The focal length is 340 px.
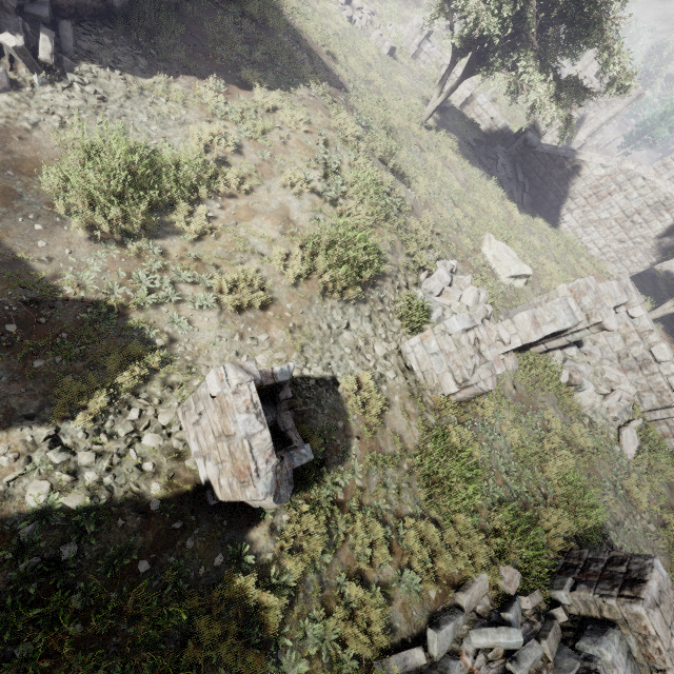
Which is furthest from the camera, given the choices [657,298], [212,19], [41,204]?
[657,298]

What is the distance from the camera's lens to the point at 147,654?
3.02 m

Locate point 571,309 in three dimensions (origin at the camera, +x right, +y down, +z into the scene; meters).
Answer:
(6.46, -0.77, 9.30)

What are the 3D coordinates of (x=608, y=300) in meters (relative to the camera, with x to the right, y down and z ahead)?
(8.03, -1.08, 9.98)

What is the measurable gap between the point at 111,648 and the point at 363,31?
26.9 metres

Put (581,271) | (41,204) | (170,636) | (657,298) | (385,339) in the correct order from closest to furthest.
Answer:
(170,636)
(41,204)
(385,339)
(581,271)
(657,298)

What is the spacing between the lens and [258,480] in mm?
3049

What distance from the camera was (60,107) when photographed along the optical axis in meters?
6.32

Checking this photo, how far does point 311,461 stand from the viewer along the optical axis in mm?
5117

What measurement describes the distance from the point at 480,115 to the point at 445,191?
13.6 metres

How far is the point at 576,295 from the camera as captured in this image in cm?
937

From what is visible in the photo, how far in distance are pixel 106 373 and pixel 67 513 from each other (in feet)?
5.41

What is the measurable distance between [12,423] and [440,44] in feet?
121

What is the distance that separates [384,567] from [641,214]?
76.9 feet

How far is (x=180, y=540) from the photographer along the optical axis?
389 centimetres

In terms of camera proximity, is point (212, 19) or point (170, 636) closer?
point (170, 636)

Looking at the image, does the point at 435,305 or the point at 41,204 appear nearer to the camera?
the point at 41,204

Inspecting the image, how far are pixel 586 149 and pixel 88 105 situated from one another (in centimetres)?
4116

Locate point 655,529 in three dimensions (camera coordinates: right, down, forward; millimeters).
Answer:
(8316, 5017, 8797)

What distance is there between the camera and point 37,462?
3.66 metres

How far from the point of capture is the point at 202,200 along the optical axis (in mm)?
6867

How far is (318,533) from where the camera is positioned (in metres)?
4.49

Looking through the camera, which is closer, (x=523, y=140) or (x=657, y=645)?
(x=657, y=645)
